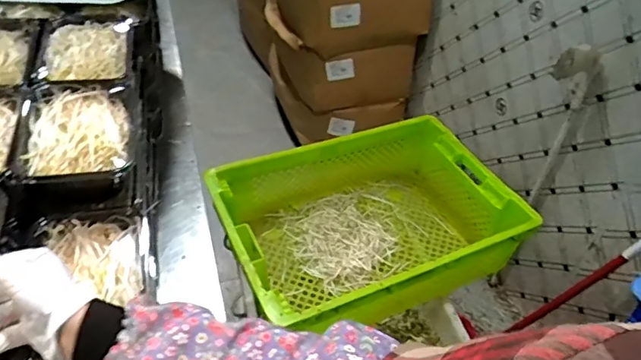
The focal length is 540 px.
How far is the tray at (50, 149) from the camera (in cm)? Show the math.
Edges: (14, 143), (136, 143)
True span ~ 14.9 cm
Span in the image = 136 - 14 = 122 px
Distance = focal length * true span / span in the image = 540 * 14.9 / 122 = 66.0 cm
